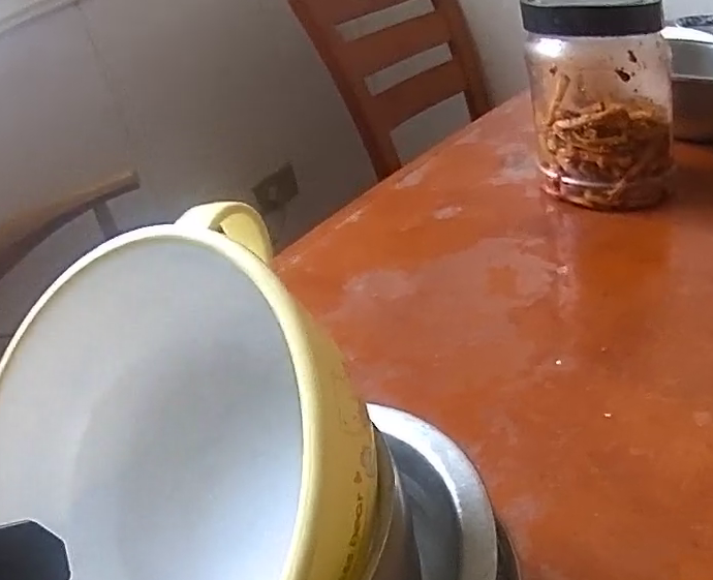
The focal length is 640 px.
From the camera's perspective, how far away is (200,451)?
161 mm

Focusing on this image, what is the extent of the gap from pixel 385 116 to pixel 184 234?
104.2 centimetres

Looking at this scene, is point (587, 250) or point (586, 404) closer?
point (586, 404)

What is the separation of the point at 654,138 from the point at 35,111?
87.7 centimetres

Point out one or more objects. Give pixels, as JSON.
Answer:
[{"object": "stacked bowls", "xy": [424, 570]}]

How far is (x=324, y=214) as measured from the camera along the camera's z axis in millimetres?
1455

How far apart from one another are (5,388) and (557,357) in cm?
22.8

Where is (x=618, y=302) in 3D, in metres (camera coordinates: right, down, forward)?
(0.133, 0.001, 0.309)

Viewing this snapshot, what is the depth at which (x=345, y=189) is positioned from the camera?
4.910 feet

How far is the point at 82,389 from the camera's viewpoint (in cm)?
16.0

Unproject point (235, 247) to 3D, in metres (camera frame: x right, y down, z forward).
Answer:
(-0.024, -0.009, 0.127)

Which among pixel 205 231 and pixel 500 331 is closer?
pixel 205 231

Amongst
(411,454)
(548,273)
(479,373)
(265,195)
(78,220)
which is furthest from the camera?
(265,195)

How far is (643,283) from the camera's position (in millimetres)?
320

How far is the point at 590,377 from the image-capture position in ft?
0.876

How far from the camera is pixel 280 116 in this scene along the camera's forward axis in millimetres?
1303

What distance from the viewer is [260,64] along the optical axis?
4.053ft

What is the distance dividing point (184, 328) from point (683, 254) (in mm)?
292
